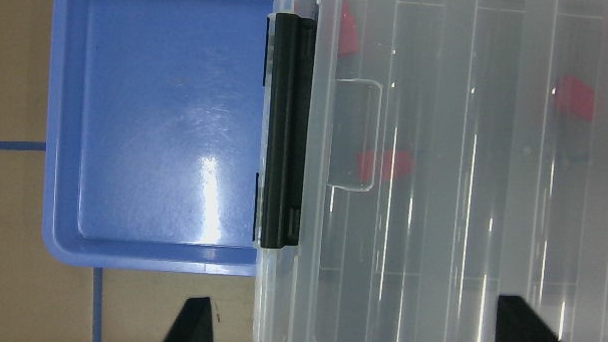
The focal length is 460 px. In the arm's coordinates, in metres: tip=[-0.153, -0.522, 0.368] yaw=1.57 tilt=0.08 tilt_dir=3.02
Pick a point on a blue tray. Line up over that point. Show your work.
Blue tray: pixel (159, 54)
Where the gripper would land: (328, 178)
Gap right in the picture ≈ -0.188 m
Gap up in the picture ≈ 0.141 m
Picture right, in the arm's axes = (cos(yaw), sin(yaw)) = (cos(1.57), sin(1.57)) = (0.001, 1.000)
Picture up, in the arm's axes = (-sin(yaw), cos(yaw)) = (-1.000, 0.001)
Move = gap right · picture right + gap up · picture up = -0.188 · (0.001, 1.000) + 0.141 · (-1.000, 0.001) = (-0.141, -0.188) m
New position = tip + move = (-0.153, -0.522) + (-0.141, -0.188) = (-0.294, -0.710) m
Distance to move = √((-0.141)² + (-0.188)²) = 0.235 m
Lined up before the move (within 0.02 m)? 0.235 ≥ 0.02, so no
